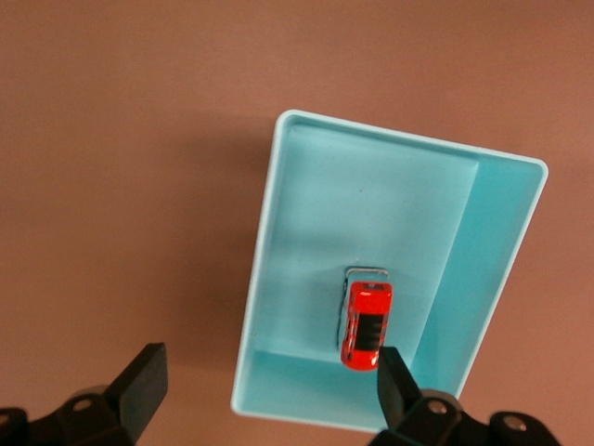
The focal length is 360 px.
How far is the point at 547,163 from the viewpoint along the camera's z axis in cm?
41.3

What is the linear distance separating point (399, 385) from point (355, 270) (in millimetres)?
323

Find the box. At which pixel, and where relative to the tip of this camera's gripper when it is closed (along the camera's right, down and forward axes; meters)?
(487, 264), offset (0.204, -0.019, 0.202)

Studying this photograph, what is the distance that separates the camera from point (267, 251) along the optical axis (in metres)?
0.433

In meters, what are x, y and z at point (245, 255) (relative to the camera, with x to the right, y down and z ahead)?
(-0.066, 0.037, 0.438)

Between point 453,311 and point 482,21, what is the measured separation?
313 mm

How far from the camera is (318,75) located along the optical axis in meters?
0.383

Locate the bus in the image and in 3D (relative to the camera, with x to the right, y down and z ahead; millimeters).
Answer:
(367, 325), at (76, 114, 404)

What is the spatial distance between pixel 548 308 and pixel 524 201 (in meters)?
0.223

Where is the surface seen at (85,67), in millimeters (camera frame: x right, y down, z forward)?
(-226, -166, 376)

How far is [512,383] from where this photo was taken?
0.500 m

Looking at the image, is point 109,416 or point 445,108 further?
point 445,108

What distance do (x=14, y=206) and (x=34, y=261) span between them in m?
0.070

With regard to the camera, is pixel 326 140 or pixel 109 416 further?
pixel 326 140

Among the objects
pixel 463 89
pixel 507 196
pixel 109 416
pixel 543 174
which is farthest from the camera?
pixel 463 89

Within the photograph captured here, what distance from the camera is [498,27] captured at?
37.2 centimetres

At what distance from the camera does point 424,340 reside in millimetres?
462

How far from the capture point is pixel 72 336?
1.535 feet

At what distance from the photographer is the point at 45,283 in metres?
0.445
